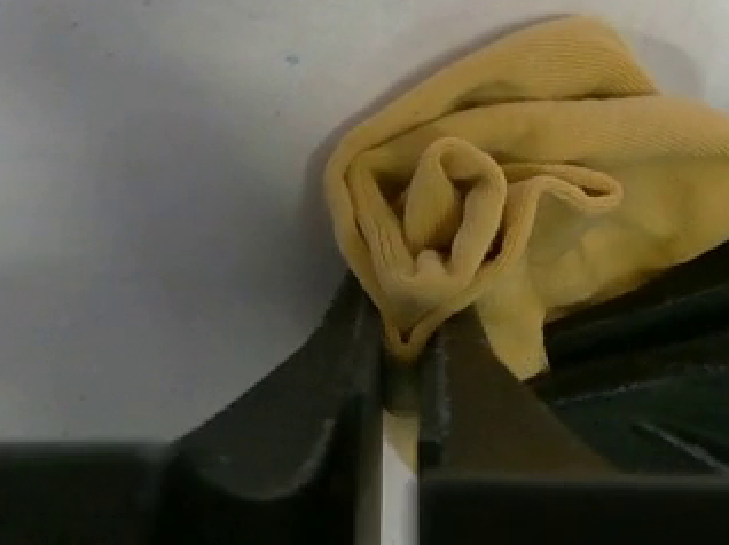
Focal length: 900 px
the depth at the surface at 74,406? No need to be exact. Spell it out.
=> fourteen centimetres
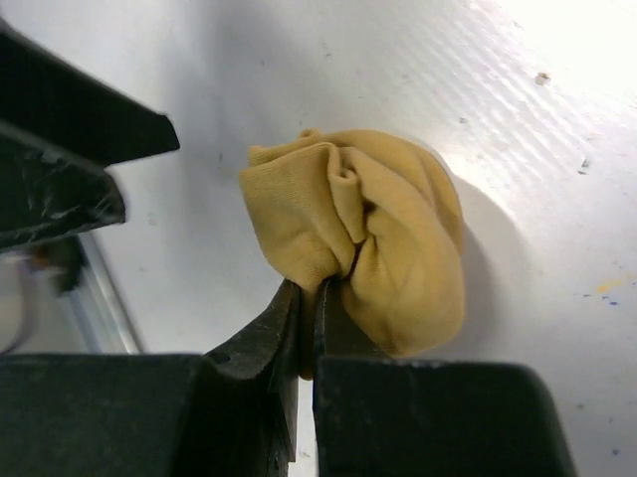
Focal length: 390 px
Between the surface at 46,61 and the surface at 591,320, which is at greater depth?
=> the surface at 46,61
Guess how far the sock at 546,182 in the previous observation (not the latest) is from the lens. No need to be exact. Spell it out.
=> fourteen centimetres
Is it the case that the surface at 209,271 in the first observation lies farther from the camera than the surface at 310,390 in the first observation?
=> yes
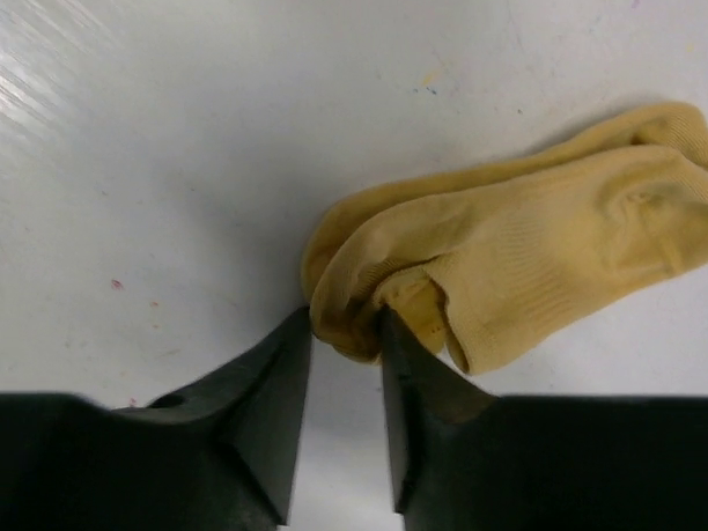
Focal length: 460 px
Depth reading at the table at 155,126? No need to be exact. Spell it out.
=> eleven centimetres
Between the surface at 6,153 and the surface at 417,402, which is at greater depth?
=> the surface at 6,153
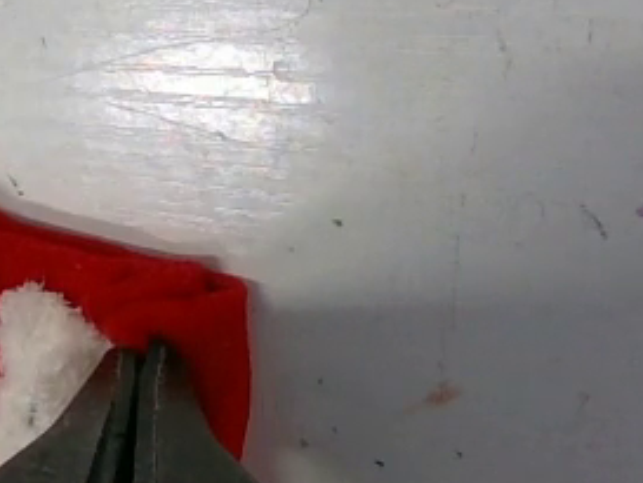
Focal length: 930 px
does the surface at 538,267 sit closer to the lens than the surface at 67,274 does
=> yes
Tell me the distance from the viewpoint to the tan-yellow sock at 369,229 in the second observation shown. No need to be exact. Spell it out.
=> twelve centimetres
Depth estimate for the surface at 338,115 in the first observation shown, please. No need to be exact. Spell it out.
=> fourteen centimetres
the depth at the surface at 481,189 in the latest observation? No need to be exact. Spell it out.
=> twelve centimetres
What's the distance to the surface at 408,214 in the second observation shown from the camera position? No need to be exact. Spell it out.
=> eleven centimetres
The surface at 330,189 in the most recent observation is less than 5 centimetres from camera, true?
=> no
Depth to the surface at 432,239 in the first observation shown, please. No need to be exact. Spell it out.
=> fourteen centimetres
